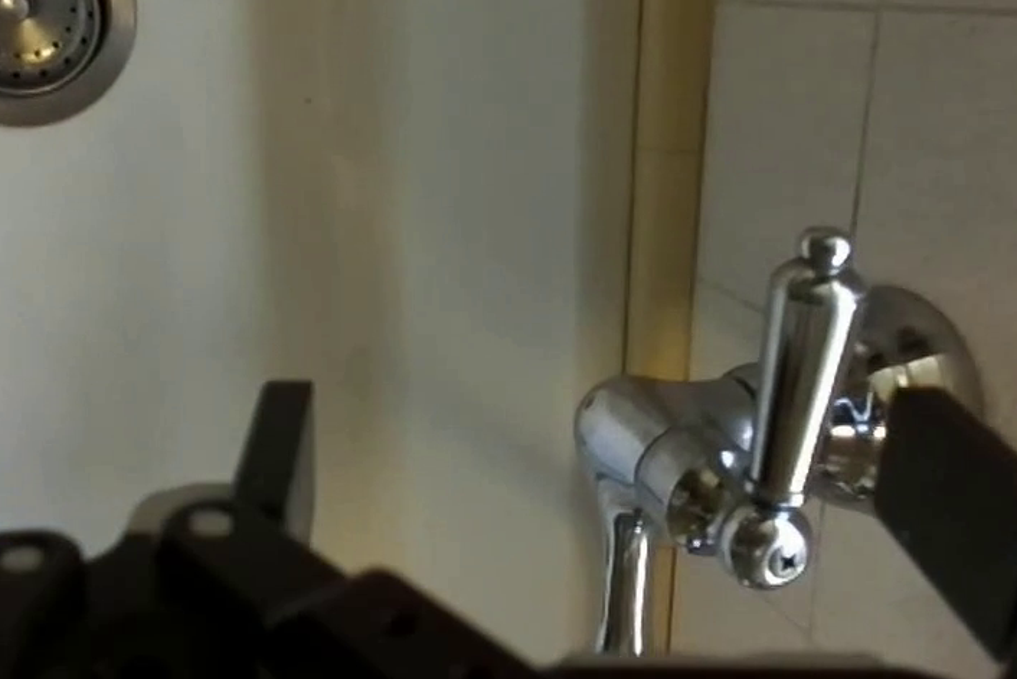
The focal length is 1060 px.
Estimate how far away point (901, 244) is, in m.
0.317
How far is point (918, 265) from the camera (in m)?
0.311
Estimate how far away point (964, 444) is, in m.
0.138
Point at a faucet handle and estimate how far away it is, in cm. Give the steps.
Position in the image: (816, 287)
Opposite edges: (789, 507), (826, 228)
Apparent span = √((826 − 789)² + (507 − 228)²) = 281 px
Actual span ≈ 6.3 cm
Distance from the camera = focal length × actual span ÷ apparent span = 1060 × 6.3 ÷ 281 = 23.8 cm
